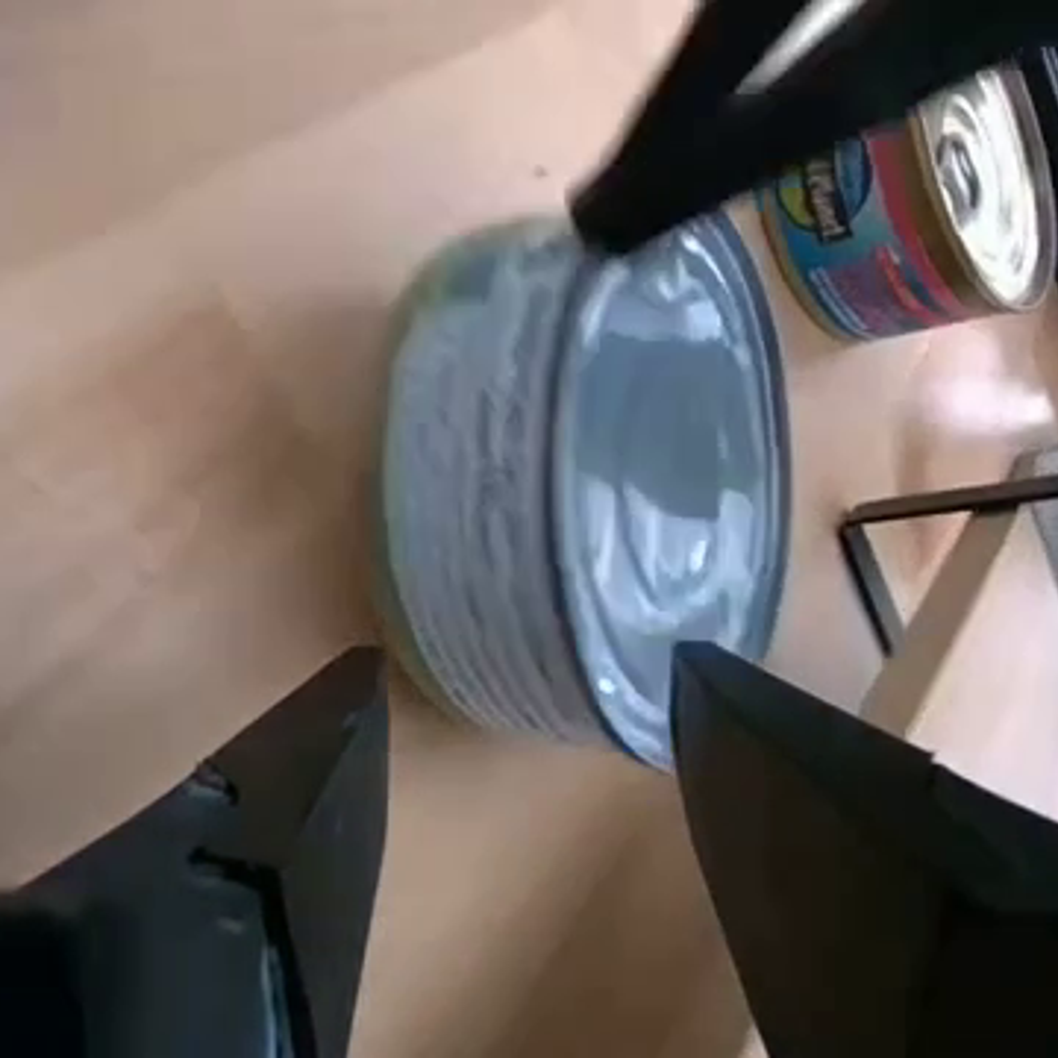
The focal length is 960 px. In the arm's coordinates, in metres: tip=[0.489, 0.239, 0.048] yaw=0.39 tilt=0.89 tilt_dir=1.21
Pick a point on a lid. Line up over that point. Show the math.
Lid: pixel (674, 401)
Going straight down, the gripper lands at: (297, 709)
Offset right in the image: about 0.037 m
Offset up in the image: about 0.045 m
Image right, in the arm's axes = (cos(yaw), sin(yaw)) = (cos(0.39), sin(0.39)) = (0.925, 0.380)
Image up, in the arm's axes = (-sin(yaw), cos(yaw)) = (-0.380, 0.925)
Move = offset right * image right + offset up * image up = 0.037 * (0.925, 0.380) + 0.045 * (-0.380, 0.925) = (0.017, 0.056) m
New position = tip + move = (0.489, 0.239) + (0.017, 0.056) = (0.506, 0.295) m
Length of the move = sqrt(0.017^2 + 0.056^2) = 0.059 m
Lined up before the move (within 0.02 m)? 0.059 >= 0.02, so no
